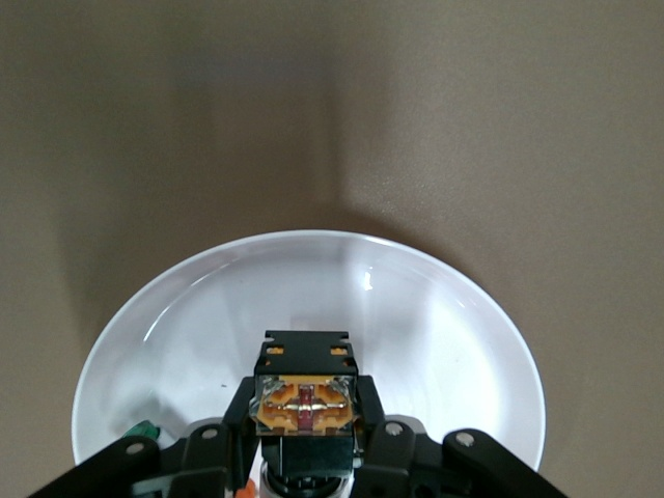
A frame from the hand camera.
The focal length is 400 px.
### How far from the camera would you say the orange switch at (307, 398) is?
12.3cm

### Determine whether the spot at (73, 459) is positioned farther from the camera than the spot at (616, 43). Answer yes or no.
yes

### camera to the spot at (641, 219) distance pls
15.5cm

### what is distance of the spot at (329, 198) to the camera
14.9cm

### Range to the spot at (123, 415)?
16.1cm

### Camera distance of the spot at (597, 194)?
15.2cm

